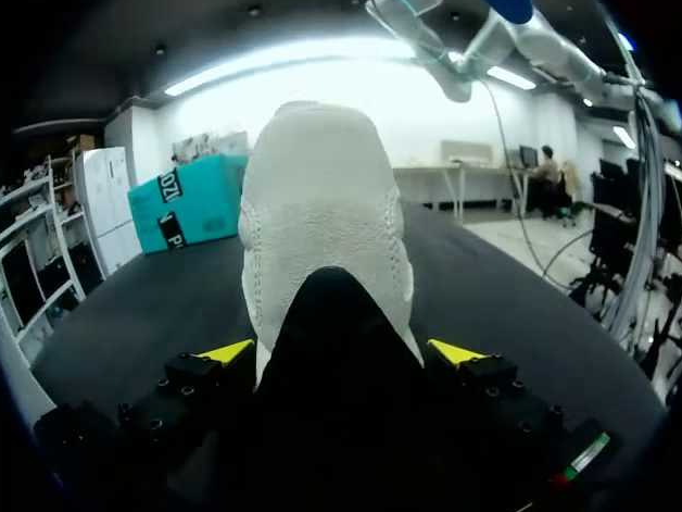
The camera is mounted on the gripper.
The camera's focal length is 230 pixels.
<question>Based on this photo, what's the distance between point (451,277) and point (282,69)?
a: 3.0 ft
b: 4.7 ft
c: 11.5 ft
d: 7.4 ft</question>
<answer>c: 11.5 ft</answer>
<question>What depth would a depth sensor at the camera report for point (331,69)?
a: 7.8 ft
b: 16.9 ft</question>
<answer>a: 7.8 ft</answer>
<question>Estimate the camera's range to point (451,277).
a: 1.0 ft
b: 0.4 ft
c: 0.6 ft</question>
<answer>c: 0.6 ft</answer>
<question>Estimate how far from the lens point (217,87) is.
a: 29.4 ft
b: 14.9 ft
c: 7.5 ft
d: 58.2 ft</question>
<answer>c: 7.5 ft</answer>
<question>I'd like to know the distance between point (479,215) and point (159,149).
a: 8.2 ft
b: 16.8 ft</question>
<answer>b: 16.8 ft</answer>
<question>How far apart are point (331,69) and point (217,87) in real space, point to point?
a: 17.2 ft
b: 9.7 ft
c: 3.1 ft
d: 5.5 ft</question>
<answer>d: 5.5 ft</answer>
<question>distance camera point (479,215)
a: 20.8 ft
b: 9.9 ft</question>
<answer>b: 9.9 ft</answer>
